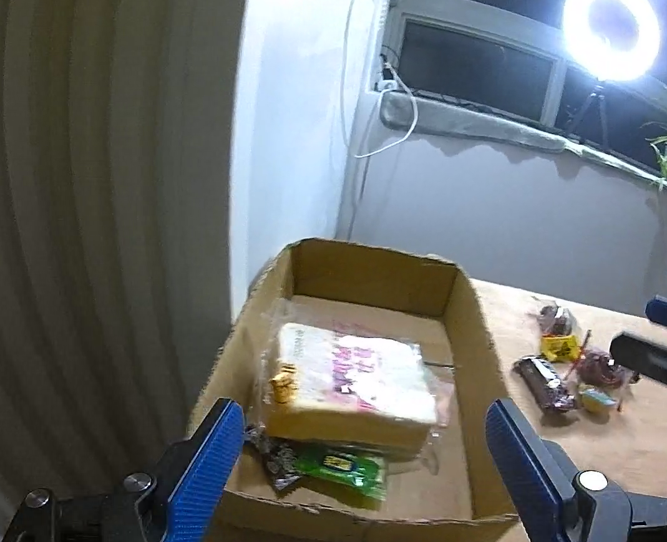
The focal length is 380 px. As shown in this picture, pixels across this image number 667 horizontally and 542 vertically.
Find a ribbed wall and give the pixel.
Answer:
(30, 199)

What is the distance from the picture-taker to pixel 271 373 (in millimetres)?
209

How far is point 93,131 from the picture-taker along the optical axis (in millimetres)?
182

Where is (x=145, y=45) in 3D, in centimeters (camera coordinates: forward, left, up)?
(15.5, 9.8, 11.6)

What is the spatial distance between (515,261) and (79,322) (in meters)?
0.88

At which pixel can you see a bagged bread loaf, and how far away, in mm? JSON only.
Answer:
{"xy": [354, 386], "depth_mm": 213}

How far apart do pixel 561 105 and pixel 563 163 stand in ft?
2.74

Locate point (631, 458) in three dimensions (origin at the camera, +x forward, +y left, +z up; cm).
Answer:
(22.0, -25.0, -15.4)

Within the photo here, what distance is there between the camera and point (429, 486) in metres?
0.20

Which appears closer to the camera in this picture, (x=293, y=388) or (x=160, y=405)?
(x=293, y=388)

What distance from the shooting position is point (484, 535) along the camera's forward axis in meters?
0.14

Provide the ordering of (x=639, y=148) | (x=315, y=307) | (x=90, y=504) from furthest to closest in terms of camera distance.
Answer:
(x=639, y=148) > (x=315, y=307) > (x=90, y=504)

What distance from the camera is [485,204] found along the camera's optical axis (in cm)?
81.1

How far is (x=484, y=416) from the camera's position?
0.22 m

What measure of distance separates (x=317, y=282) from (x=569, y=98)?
153.2 cm

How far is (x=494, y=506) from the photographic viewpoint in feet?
0.55

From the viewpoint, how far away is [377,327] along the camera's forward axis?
344mm

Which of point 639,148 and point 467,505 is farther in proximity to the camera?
point 639,148

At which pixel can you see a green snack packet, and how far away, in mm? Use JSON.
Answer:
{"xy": [342, 467], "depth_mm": 197}

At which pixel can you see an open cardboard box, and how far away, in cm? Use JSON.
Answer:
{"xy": [482, 336], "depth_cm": 26.4}

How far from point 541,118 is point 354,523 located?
65.90 inches

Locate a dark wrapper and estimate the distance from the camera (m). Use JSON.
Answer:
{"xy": [279, 458], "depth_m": 0.201}

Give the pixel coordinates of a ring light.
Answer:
(610,30)
